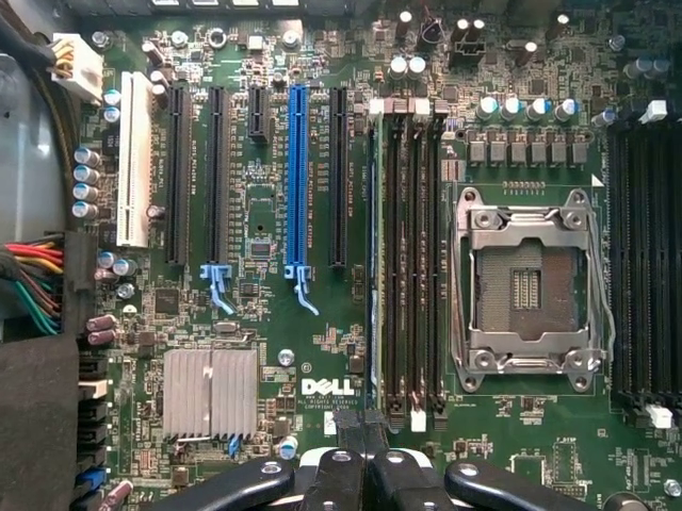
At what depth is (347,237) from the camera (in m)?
0.215

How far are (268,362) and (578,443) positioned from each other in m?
0.163

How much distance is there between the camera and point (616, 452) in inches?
8.30

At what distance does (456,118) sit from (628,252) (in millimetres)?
111

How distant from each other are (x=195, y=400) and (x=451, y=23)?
23.1cm

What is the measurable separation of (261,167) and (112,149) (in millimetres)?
77

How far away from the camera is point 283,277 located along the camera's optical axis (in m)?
0.215

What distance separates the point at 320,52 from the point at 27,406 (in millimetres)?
207

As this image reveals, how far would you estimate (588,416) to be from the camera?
21.1 cm

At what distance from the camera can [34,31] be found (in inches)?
7.75

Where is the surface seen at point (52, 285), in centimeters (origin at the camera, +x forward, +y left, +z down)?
(19.1, 13.2, 1.2)

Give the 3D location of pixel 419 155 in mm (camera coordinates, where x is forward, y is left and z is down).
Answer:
(214, -40, -53)

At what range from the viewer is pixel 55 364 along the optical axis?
6.88 inches

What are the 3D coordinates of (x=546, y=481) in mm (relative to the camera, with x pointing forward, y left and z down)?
(210, -104, 112)

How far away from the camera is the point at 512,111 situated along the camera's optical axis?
0.688 ft

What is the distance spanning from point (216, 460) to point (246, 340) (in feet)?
0.207

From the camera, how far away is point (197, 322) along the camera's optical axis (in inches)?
8.42

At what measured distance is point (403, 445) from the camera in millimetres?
211
